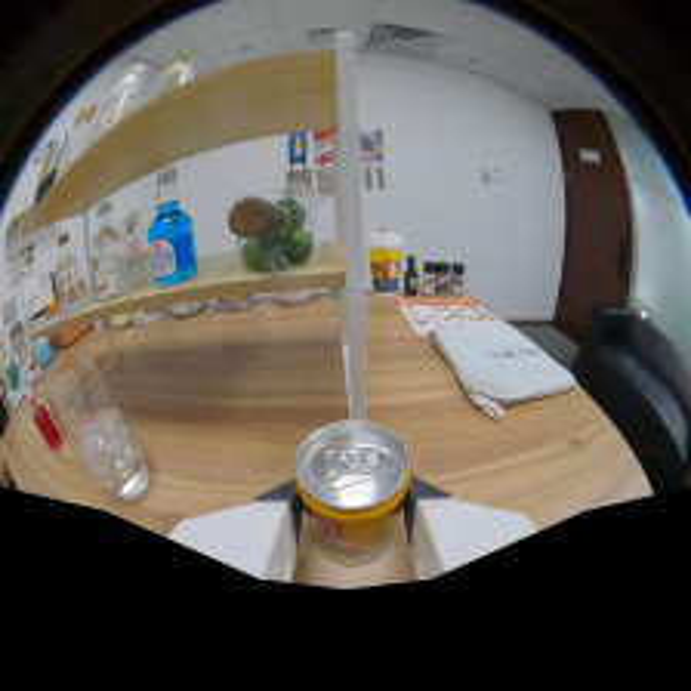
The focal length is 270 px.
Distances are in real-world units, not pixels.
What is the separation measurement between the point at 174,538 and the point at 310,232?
181 mm

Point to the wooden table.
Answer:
[310,387]

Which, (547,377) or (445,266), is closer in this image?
(547,377)

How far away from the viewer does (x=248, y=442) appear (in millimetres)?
243

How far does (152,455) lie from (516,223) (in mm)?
2633

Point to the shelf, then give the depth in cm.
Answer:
[202,285], 16.1 cm

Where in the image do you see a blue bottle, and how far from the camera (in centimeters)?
(171, 235), 15.6 centimeters

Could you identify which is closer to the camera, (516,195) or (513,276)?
(516,195)

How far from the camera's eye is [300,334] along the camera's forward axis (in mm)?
462

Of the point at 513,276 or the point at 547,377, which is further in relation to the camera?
the point at 513,276

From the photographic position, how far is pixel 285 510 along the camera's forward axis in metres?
0.10

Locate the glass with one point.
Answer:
(97,430)

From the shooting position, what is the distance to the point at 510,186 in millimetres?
1661

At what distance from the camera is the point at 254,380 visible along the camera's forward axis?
0.34 metres

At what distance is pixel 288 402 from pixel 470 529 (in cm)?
25.5

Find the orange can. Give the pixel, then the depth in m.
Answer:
(353, 492), 0.103 m

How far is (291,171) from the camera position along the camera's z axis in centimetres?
158.3

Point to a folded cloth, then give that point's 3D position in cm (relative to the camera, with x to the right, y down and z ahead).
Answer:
(498, 368), at (19.8, 2.8, 31.0)

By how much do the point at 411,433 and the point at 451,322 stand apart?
0.31m

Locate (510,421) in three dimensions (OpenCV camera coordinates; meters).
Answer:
(0.182, 0.081, 0.250)

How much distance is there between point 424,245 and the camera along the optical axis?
191.3 cm

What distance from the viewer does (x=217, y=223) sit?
1716 millimetres

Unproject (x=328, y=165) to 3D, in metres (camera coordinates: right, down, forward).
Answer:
(-0.122, -1.297, 1.593)
